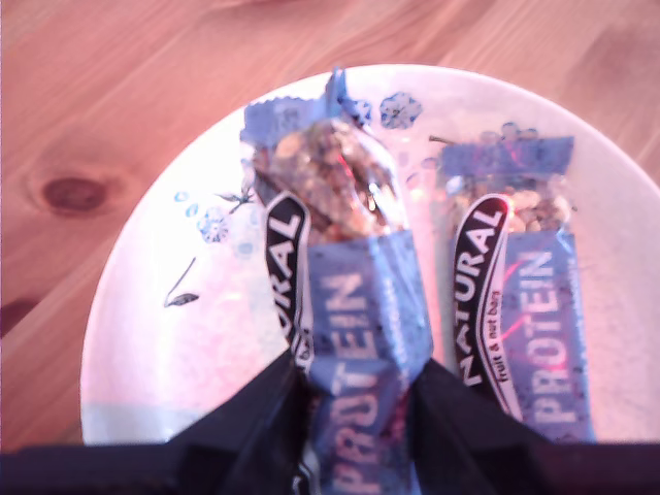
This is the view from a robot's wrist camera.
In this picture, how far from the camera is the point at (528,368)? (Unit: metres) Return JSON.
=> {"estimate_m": 0.143}
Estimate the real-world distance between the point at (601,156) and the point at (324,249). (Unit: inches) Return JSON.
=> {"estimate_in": 4.5}
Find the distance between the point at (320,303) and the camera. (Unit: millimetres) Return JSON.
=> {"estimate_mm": 100}
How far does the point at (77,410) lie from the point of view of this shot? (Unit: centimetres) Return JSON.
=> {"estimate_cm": 16.2}
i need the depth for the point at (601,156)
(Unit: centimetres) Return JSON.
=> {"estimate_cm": 15.9}
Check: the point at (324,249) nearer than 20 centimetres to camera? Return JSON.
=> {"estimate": true}
